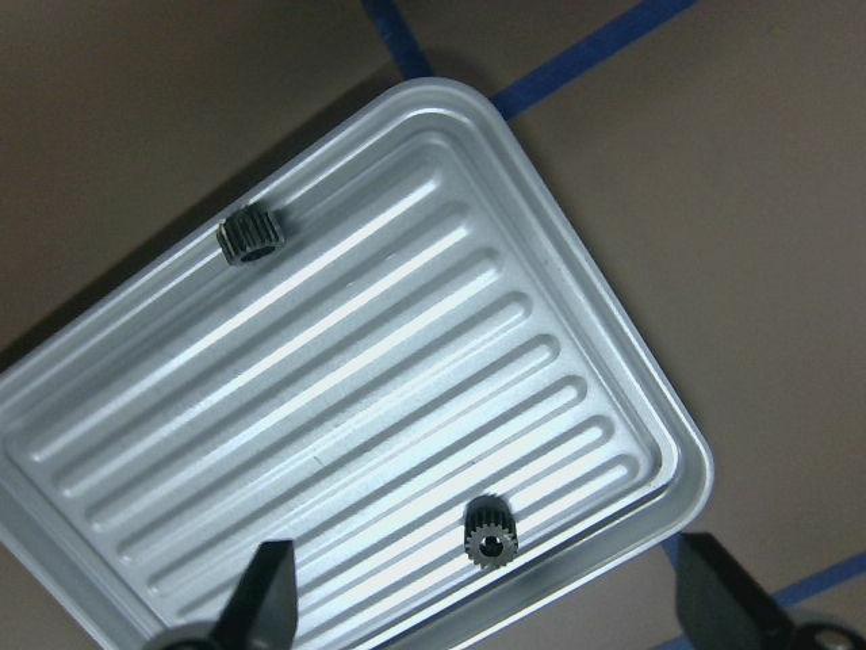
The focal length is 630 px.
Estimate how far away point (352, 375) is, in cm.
24.6
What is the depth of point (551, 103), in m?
0.221
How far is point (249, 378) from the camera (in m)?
0.247
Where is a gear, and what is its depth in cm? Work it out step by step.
Location: (491, 531)
Endpoints: (491, 496), (491, 568)
Size in pixels = 568 - 496 = 72 px
True size: about 2.8 cm
Distance from the camera = focal length * true size / size in pixels = 630 * 2.8 / 72 = 24.5 cm
